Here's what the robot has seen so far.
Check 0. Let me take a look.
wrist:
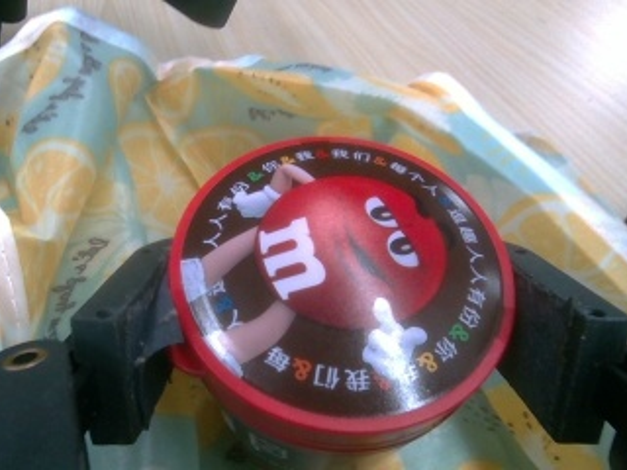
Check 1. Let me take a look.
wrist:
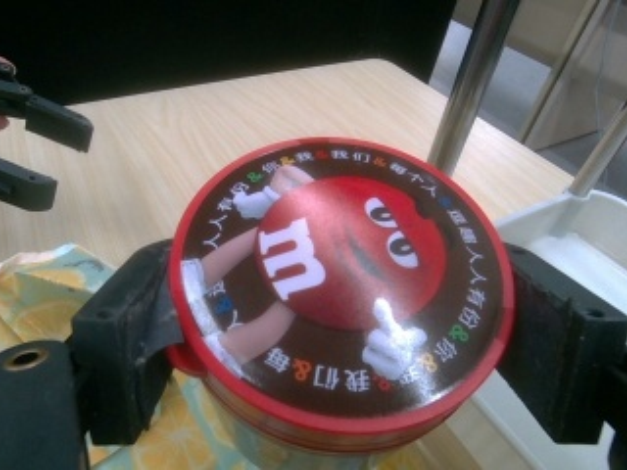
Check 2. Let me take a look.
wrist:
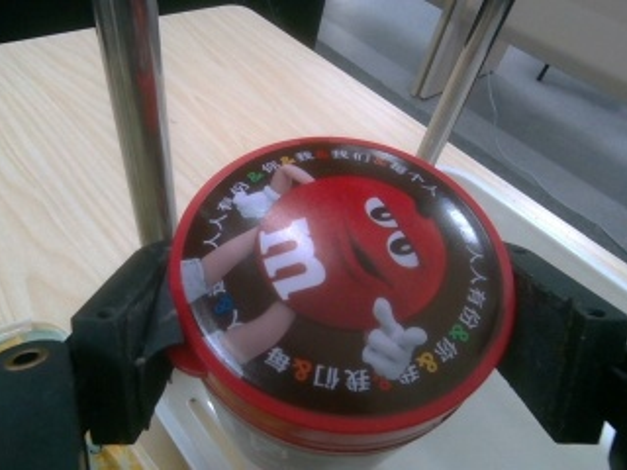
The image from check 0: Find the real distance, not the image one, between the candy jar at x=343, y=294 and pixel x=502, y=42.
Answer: ~32.2 cm
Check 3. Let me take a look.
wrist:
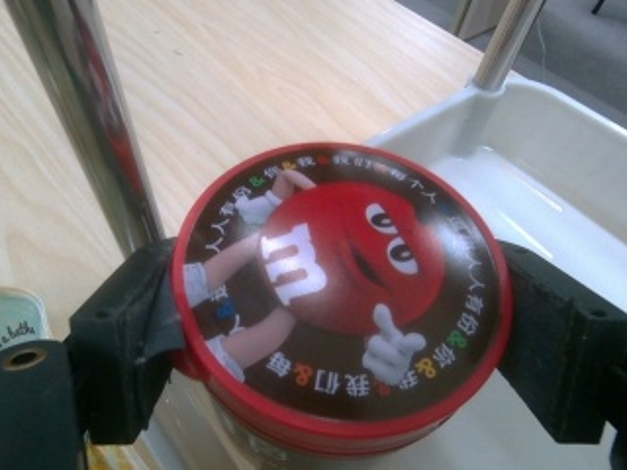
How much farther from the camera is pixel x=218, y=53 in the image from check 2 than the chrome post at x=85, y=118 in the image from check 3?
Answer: 38.5 cm
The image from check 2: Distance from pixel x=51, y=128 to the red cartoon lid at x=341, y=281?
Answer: ~34.5 cm
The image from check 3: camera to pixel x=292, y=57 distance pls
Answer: ~32.2 cm
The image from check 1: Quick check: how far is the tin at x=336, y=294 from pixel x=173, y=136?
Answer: ~40.3 cm
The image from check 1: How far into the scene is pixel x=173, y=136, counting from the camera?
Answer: ~43.3 cm
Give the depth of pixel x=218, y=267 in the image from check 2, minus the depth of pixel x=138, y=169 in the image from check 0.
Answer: -7.7 cm
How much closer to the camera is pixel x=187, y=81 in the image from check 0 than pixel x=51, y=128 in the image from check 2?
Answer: 17.3 cm
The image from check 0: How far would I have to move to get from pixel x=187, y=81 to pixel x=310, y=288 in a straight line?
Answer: ~11.5 cm
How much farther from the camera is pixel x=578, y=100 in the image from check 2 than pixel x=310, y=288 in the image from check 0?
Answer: 199.7 cm
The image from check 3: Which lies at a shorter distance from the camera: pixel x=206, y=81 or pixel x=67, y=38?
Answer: pixel x=67, y=38
